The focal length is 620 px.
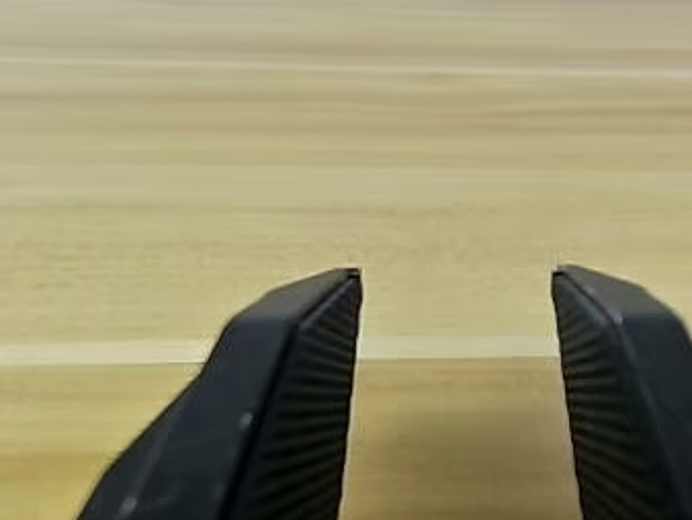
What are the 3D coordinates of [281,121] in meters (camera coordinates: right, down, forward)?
(-0.020, -0.045, 0.202)

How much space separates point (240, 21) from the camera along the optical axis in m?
0.251

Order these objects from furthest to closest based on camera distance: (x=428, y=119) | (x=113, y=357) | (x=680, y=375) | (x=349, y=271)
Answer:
(x=428, y=119), (x=113, y=357), (x=349, y=271), (x=680, y=375)

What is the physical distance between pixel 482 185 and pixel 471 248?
0.026 meters

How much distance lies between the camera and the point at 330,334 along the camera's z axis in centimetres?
8.2

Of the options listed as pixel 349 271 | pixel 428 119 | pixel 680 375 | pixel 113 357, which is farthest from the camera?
pixel 428 119

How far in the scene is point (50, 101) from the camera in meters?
0.216

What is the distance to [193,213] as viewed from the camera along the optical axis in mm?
173

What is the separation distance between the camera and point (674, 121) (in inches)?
7.52

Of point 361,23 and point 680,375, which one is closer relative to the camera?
point 680,375

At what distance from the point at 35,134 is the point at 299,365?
0.165 metres

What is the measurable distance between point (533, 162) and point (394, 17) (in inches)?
4.15

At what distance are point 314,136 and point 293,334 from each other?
13.1 cm

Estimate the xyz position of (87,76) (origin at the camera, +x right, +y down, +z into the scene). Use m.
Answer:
(-0.088, -0.064, 0.226)

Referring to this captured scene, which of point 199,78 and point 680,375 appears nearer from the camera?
point 680,375

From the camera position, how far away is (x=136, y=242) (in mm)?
167

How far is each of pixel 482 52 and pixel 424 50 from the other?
0.022m

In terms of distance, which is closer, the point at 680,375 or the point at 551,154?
the point at 680,375

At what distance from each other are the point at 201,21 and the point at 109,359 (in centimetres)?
16.0

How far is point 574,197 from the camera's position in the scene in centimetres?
16.8

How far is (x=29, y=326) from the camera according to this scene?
15.1 cm

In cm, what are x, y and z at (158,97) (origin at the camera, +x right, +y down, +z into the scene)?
(-6.2, -5.5, 21.5)

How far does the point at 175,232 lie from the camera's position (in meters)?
0.169
